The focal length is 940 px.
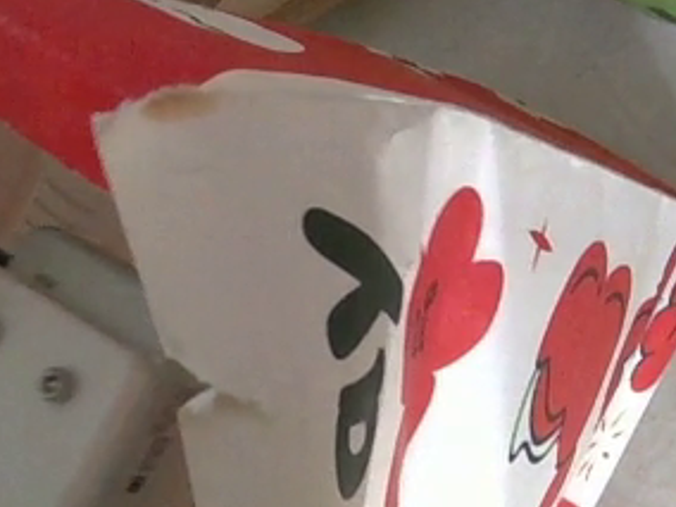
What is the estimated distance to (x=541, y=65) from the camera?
324mm

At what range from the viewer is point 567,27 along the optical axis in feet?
1.052

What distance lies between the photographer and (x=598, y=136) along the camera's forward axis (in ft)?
1.027

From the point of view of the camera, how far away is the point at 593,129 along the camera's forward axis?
12.35 inches

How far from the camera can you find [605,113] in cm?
31.3

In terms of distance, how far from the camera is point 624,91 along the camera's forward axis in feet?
1.019

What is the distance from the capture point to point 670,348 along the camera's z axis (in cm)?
28.6
